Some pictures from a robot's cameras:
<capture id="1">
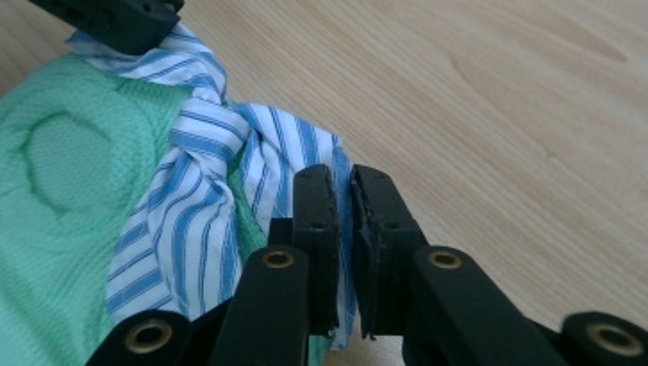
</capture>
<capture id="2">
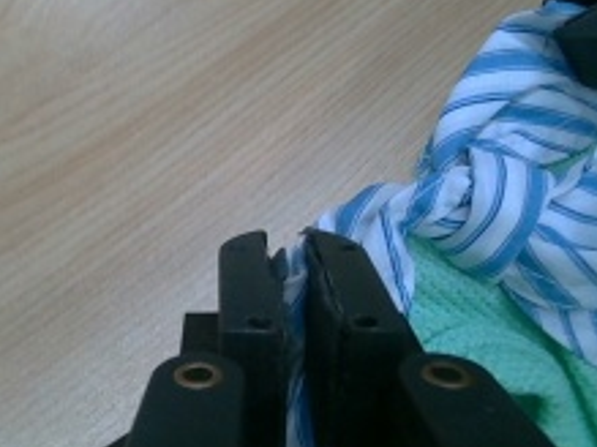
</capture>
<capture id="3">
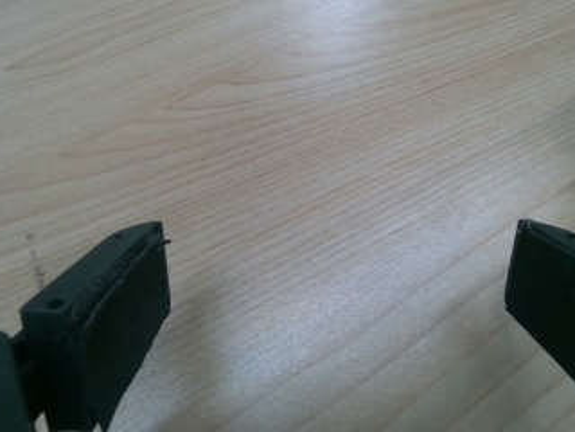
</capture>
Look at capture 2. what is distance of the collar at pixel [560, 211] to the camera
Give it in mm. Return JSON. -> {"estimate_mm": 119}
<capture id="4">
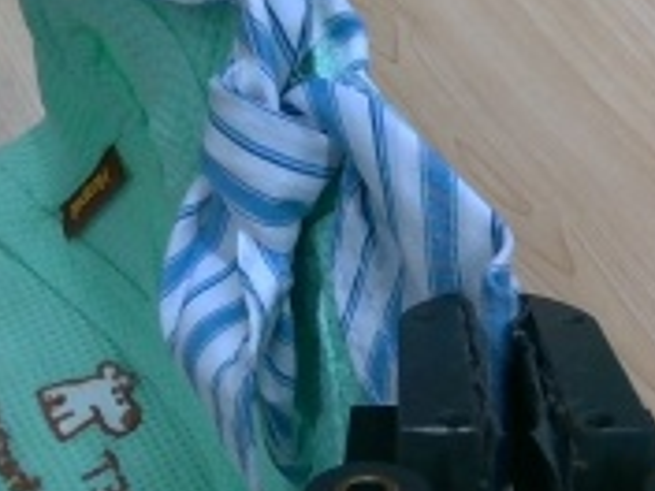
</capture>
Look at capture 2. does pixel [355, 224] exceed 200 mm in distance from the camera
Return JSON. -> {"estimate": false}
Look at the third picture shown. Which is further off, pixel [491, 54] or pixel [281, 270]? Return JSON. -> {"estimate": "pixel [491, 54]"}
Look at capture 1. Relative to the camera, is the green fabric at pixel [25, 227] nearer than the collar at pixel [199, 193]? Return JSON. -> {"estimate": false}
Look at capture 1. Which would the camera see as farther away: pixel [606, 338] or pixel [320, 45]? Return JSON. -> {"estimate": "pixel [320, 45]"}
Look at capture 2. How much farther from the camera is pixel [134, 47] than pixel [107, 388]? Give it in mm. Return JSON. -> {"estimate_mm": 44}
